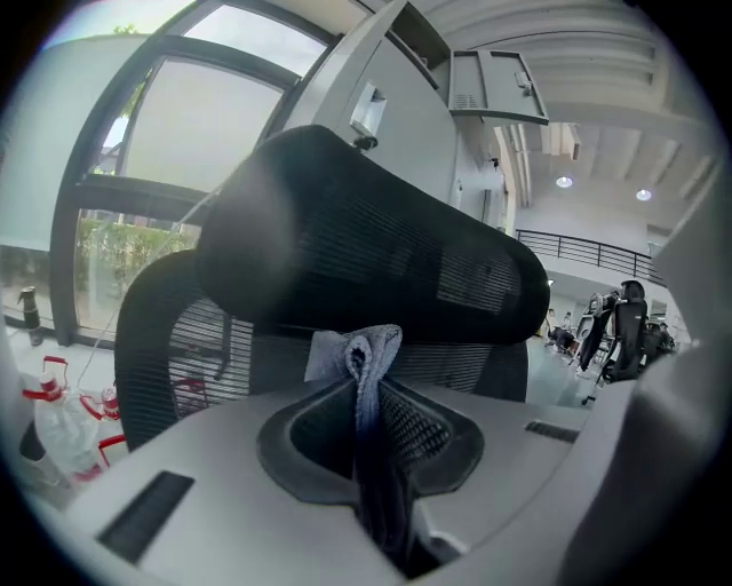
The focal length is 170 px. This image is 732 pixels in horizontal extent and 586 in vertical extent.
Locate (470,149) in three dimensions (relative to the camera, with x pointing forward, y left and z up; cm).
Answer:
(39.7, -33.2, 43.6)

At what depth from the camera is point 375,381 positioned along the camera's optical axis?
9.7 centimetres

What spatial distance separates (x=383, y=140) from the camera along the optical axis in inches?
8.04

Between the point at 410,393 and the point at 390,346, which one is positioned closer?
the point at 410,393

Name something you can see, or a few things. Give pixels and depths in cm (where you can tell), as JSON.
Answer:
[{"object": "cloth", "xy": [357, 349], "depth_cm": 10.1}, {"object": "headrest", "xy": [366, 242]}]

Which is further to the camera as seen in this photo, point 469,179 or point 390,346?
point 469,179

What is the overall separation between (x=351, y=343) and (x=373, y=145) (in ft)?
0.73

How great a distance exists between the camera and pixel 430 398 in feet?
0.23

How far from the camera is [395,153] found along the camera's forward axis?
0.730 feet

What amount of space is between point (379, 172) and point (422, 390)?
0.17 m

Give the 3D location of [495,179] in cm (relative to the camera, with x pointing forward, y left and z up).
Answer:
(63.0, -63.8, 53.5)

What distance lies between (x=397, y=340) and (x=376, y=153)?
0.24 meters

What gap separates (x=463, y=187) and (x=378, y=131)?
32.8 centimetres

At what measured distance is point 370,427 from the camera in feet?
0.31

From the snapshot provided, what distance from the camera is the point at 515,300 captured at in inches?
7.36

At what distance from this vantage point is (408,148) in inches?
9.34

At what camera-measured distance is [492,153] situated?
1.840 feet
